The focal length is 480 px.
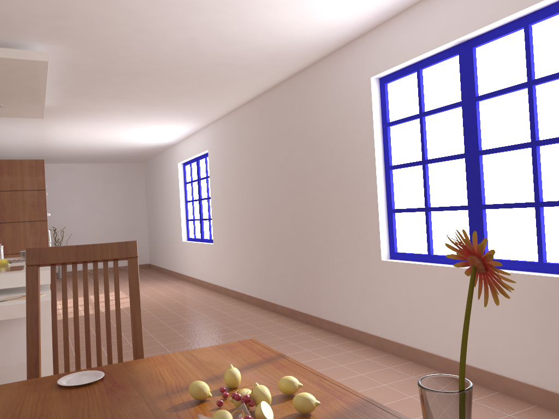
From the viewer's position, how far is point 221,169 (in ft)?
22.5

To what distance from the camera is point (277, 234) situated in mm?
5372

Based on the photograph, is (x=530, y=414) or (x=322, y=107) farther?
(x=322, y=107)

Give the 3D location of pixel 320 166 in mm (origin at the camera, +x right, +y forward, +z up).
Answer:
(384, 4505, 404)

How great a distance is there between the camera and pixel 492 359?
9.48 feet

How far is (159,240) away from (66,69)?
21.6ft

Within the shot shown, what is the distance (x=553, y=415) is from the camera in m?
2.50

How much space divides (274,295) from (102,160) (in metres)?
6.62

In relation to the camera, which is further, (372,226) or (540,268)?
(372,226)

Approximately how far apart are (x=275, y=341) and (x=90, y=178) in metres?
8.18

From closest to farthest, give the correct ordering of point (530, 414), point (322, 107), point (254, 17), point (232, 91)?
point (530, 414), point (254, 17), point (322, 107), point (232, 91)

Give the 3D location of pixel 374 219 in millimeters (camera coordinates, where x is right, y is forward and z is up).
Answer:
(750, 3833, -80)

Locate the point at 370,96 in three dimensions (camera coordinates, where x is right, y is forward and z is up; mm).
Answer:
(717, 3796, 884)

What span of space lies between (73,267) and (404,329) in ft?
8.78

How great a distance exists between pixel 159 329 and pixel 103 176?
7.06m

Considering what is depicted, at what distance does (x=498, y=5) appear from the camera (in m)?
2.74

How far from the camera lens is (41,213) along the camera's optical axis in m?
6.28

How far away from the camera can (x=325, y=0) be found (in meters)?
3.17

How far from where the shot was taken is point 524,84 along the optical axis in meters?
2.72

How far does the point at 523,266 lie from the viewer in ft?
9.10

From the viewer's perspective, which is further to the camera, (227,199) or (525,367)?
(227,199)

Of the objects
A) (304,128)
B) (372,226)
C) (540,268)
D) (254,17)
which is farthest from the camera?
(304,128)

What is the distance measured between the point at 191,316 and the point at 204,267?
222cm
